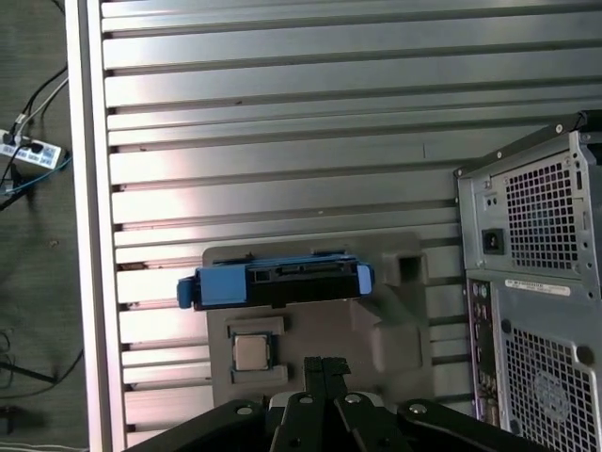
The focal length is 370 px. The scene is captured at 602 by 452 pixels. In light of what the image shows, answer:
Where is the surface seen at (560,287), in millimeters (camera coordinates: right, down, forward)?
(170, 37, 240)

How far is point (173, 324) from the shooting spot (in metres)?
0.374

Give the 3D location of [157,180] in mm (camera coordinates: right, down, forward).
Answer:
(-144, -51, 381)

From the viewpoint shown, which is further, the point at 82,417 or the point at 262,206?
the point at 82,417

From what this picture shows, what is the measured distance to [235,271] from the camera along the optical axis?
218 mm

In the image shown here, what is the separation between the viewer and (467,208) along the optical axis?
0.374m

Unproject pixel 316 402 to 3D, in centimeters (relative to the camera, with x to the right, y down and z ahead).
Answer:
(0.5, 5.1, 11.0)

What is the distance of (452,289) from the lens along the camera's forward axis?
38.1 cm

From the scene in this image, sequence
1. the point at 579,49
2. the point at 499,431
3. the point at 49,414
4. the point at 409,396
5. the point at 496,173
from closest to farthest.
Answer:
1. the point at 499,431
2. the point at 496,173
3. the point at 409,396
4. the point at 579,49
5. the point at 49,414

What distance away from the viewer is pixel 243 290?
217 mm

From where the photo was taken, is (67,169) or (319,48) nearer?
(319,48)

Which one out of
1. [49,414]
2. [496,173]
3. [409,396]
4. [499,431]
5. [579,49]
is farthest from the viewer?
[49,414]

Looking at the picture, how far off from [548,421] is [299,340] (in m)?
0.208

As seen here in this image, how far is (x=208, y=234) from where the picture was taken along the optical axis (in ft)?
1.243

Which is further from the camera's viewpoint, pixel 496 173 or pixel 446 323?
pixel 446 323

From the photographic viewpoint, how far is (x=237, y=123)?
1.265 ft

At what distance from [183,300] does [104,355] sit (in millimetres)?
227

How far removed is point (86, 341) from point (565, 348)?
409 mm

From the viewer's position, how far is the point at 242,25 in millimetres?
389

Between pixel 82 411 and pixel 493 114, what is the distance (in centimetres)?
138.8

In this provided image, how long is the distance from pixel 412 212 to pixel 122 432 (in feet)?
1.201

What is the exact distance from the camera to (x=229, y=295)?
0.712ft

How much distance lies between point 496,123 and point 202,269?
0.343 meters
